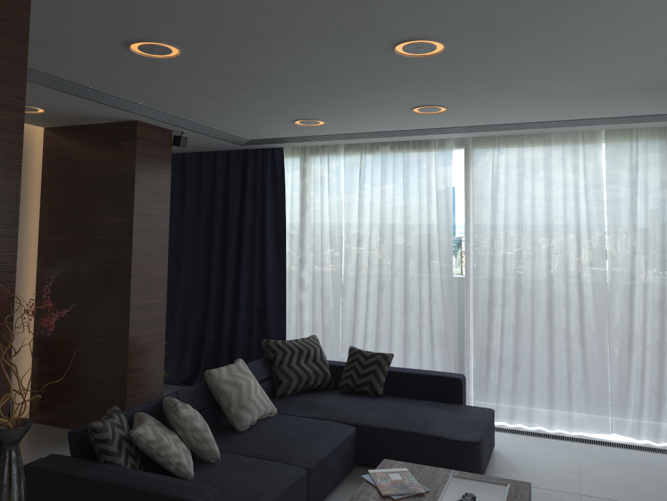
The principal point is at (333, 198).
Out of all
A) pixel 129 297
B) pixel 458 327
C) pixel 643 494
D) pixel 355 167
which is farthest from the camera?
pixel 355 167

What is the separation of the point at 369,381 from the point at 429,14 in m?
3.21

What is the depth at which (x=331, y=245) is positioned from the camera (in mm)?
5817

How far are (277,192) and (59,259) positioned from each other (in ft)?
7.09

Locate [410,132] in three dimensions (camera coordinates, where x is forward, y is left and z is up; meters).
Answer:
(5.08, -0.68, 0.58)

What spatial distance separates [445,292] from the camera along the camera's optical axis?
17.6 feet

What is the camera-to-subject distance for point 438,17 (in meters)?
2.49

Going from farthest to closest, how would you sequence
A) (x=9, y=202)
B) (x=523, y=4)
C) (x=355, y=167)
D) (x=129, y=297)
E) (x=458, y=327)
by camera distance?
(x=355, y=167) → (x=458, y=327) → (x=129, y=297) → (x=523, y=4) → (x=9, y=202)

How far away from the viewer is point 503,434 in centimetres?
478

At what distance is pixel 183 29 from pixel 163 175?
2555 mm

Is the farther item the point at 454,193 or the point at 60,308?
the point at 454,193

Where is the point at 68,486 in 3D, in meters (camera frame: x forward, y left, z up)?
(2.63, 1.21, -1.31)

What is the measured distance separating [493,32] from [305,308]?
3879mm

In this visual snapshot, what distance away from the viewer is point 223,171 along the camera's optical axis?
20.6 feet

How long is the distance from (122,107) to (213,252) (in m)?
2.34

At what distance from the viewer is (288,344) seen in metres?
4.88

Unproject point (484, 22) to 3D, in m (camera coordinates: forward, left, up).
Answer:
(2.54, -0.67, 0.78)

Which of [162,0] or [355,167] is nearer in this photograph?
[162,0]

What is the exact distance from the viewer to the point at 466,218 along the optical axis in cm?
542

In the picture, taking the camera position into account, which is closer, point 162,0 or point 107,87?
point 162,0

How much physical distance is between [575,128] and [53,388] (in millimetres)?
4916

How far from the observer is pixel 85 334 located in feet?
15.6

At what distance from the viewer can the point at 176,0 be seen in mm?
2353
